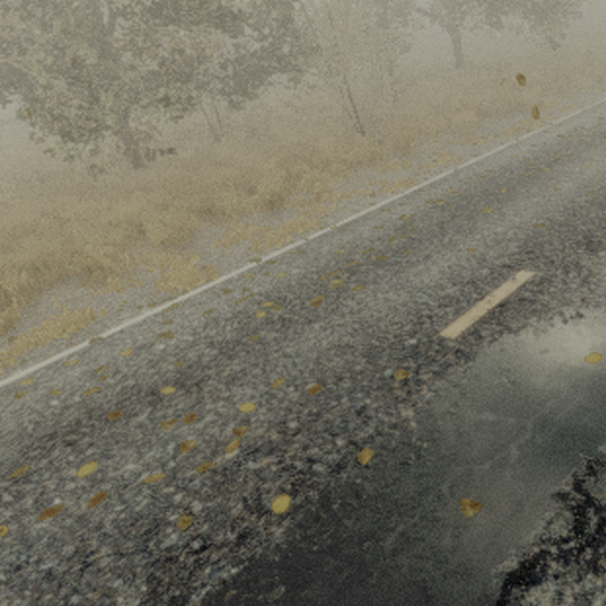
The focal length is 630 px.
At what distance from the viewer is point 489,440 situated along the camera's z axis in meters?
4.02

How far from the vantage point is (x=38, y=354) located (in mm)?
7551

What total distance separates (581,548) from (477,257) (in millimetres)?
4132

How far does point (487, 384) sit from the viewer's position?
459 cm

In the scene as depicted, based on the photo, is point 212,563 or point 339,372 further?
point 339,372

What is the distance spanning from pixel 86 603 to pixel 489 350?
10.5ft

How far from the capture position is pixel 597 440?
3788 millimetres

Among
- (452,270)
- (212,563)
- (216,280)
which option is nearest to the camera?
(212,563)

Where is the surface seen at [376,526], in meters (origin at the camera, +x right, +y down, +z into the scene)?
(0.44, 1.27, 3.61)

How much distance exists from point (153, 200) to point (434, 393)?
358 inches

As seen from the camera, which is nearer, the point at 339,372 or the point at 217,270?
the point at 339,372

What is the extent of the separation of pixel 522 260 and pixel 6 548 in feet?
16.6

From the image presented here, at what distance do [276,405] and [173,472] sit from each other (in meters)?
0.88

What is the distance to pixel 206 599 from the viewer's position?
3474mm

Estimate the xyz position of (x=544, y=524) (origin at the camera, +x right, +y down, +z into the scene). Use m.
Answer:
(1.34, 1.22, 3.32)

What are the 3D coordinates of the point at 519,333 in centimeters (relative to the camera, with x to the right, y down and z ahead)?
(186, 26, 514)

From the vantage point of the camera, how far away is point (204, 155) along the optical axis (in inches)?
598

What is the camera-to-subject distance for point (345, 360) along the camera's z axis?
5.38m

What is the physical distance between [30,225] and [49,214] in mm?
421

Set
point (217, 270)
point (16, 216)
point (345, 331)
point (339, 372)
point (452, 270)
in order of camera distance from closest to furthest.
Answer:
1. point (339, 372)
2. point (345, 331)
3. point (452, 270)
4. point (217, 270)
5. point (16, 216)

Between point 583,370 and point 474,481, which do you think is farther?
point 583,370

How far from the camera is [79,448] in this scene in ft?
16.8

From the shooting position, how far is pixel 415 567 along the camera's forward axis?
329 centimetres
